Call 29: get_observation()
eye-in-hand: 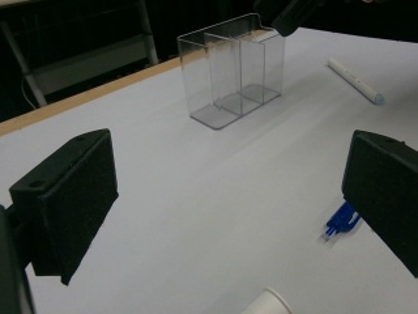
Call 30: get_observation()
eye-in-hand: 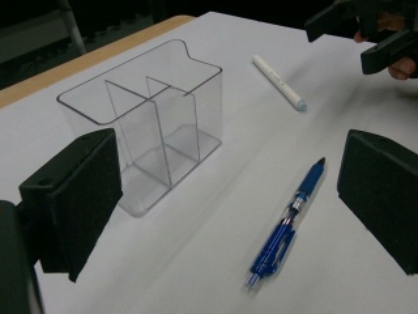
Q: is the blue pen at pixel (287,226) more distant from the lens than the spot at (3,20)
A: No.
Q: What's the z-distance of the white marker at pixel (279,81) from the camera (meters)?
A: 0.382 m.
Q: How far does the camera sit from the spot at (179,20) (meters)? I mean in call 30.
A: 0.663 m.
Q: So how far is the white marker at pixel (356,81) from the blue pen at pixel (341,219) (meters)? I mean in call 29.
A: 0.250 m.
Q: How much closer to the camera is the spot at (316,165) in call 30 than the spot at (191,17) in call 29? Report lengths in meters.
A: 2.329 m.
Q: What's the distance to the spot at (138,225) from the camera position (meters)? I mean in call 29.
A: 0.243 m.
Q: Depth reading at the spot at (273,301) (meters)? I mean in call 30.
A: 0.193 m.
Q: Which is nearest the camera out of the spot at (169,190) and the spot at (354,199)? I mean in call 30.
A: The spot at (354,199).
